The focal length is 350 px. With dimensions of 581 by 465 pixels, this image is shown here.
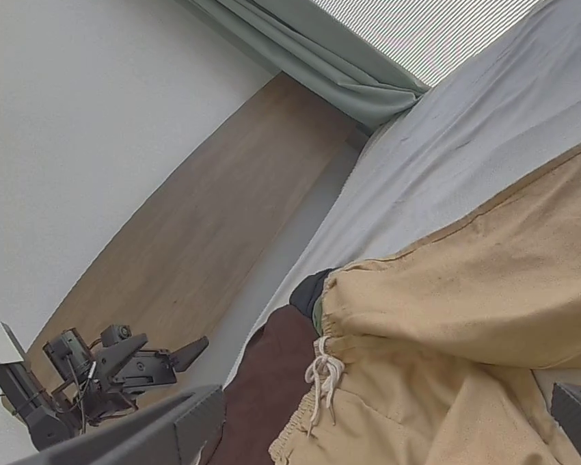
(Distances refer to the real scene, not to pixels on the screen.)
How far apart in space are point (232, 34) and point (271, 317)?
1.202 metres

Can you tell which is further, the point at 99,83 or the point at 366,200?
the point at 99,83

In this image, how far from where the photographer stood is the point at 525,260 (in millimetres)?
258

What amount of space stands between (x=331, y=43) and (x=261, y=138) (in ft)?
1.417

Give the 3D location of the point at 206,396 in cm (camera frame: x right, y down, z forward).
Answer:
(-2.5, 4.5, 9.6)

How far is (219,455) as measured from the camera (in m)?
0.539

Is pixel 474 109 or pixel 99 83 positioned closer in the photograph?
pixel 474 109

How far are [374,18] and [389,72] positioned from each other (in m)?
0.205

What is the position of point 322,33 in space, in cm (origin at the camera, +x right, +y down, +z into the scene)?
(8.8, -71.6, 117.7)

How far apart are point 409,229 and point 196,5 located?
4.293ft

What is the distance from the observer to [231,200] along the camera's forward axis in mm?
1173

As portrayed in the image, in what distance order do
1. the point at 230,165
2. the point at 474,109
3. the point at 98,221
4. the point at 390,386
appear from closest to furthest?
the point at 390,386
the point at 474,109
the point at 98,221
the point at 230,165

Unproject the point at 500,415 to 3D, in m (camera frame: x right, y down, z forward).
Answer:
(0.132, 0.125, 0.192)

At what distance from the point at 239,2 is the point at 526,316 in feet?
4.558

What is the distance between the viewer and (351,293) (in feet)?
1.431

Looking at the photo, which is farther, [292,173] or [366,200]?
[292,173]

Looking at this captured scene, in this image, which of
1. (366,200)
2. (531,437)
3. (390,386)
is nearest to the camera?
(531,437)

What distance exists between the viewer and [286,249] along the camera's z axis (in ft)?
3.879

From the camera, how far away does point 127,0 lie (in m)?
1.293

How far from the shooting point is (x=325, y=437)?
0.382 m

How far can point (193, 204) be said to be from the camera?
44.37 inches

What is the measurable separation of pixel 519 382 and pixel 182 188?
108.6 centimetres

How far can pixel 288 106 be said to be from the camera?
1.363 m
